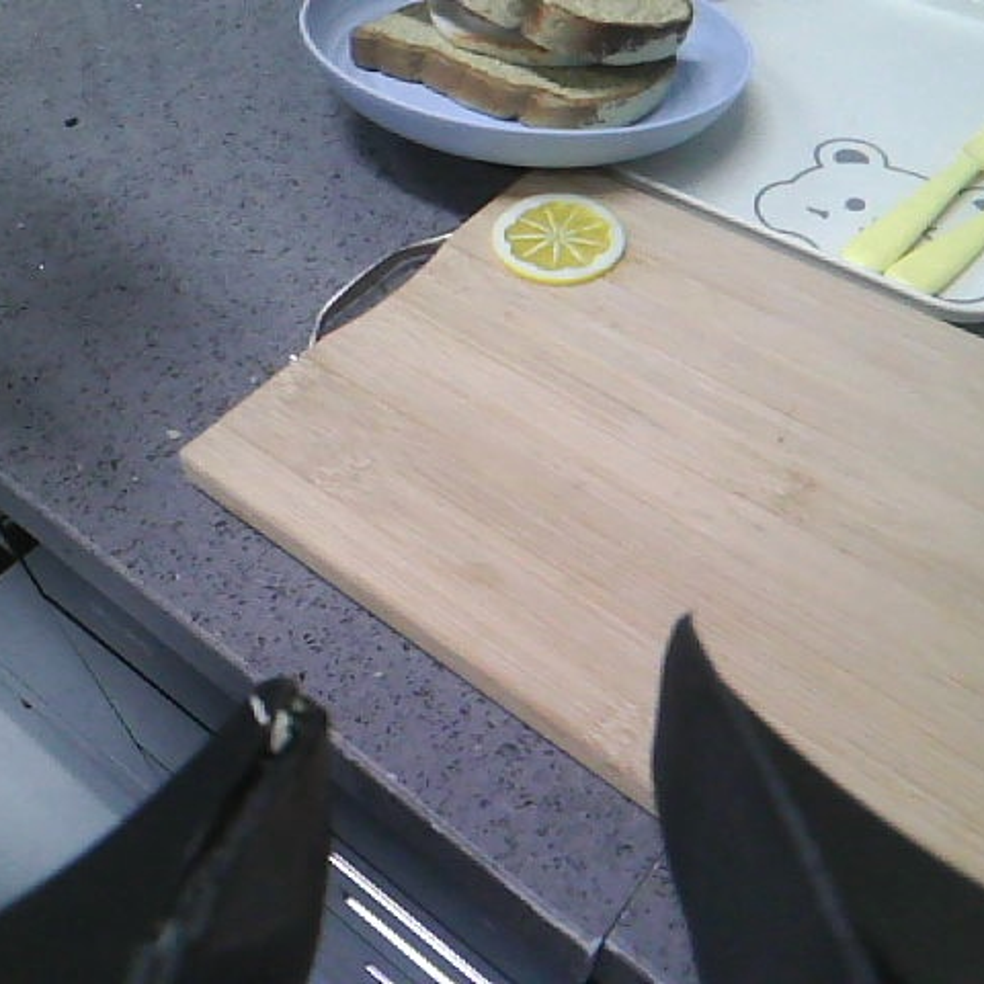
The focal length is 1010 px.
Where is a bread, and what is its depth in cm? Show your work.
Pixel: (400, 46)
Edge pixels: (351, 35), (657, 104)
Size in the image = √((657 - 351)² + (104 - 35)²) = 314 px
Physical size ≈ 15.6 cm
Depth = focal length × physical size / size in the image = 1010 × 15.6 / 314 = 50.2 cm
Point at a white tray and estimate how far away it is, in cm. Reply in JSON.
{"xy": [866, 93], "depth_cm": 54.1}
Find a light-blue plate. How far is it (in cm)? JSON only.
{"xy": [714, 60], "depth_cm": 51.5}
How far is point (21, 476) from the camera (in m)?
0.383
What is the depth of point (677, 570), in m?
0.336
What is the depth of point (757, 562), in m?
0.337
